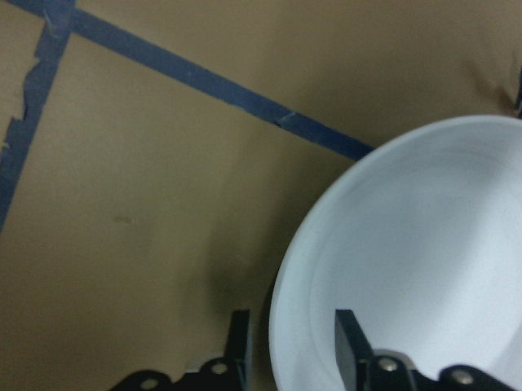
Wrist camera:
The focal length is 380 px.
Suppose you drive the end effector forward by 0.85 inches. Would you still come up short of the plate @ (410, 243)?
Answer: Yes
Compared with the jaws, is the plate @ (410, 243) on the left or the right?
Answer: I'd say right.
